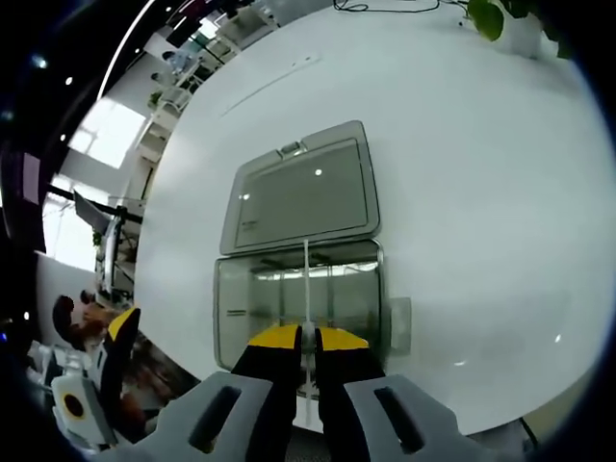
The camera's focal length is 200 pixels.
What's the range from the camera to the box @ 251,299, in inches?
8.5

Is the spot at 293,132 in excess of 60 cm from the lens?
Nope.

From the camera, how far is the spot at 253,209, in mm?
211

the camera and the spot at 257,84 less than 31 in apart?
Yep.

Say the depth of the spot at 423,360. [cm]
12.0

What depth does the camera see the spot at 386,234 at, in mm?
163

